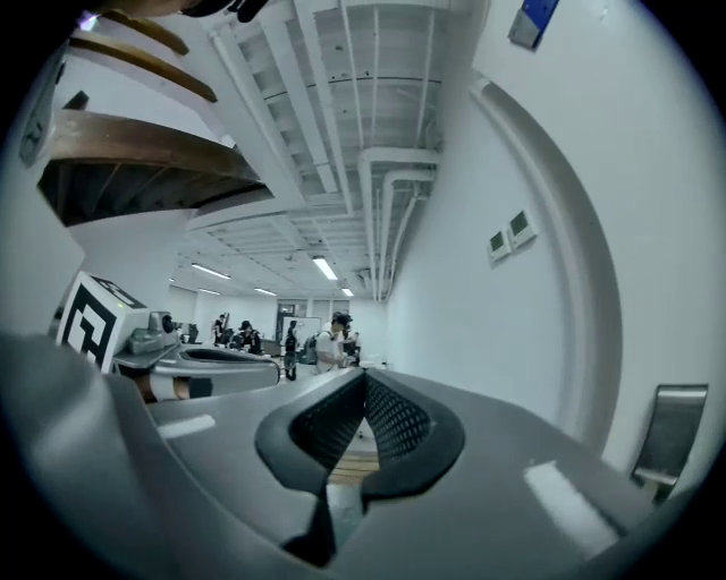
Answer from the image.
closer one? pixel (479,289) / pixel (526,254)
pixel (526,254)

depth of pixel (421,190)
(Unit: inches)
44.8

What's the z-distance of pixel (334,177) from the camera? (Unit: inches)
44.2

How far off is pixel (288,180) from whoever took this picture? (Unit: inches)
45.7

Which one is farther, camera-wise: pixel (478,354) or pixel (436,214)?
pixel (436,214)

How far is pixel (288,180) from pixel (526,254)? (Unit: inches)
59.9

